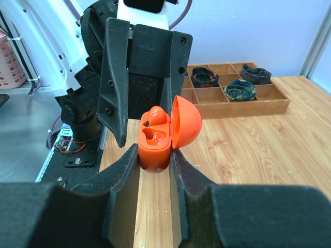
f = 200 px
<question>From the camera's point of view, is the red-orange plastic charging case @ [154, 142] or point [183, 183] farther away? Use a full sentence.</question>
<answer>Of point [183, 183] and the red-orange plastic charging case @ [154, 142], the more remote from the camera is the red-orange plastic charging case @ [154, 142].</answer>
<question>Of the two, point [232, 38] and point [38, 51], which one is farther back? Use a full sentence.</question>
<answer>Of the pair point [232, 38] and point [38, 51], the one farther out is point [232, 38].</answer>
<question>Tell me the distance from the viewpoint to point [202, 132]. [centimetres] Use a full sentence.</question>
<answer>The z-distance from the camera to point [202, 132] is 53.0 cm.</answer>
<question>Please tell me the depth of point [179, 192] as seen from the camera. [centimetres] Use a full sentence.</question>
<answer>From the viewpoint of this photo, point [179, 192] is 7.1 cm away.</answer>
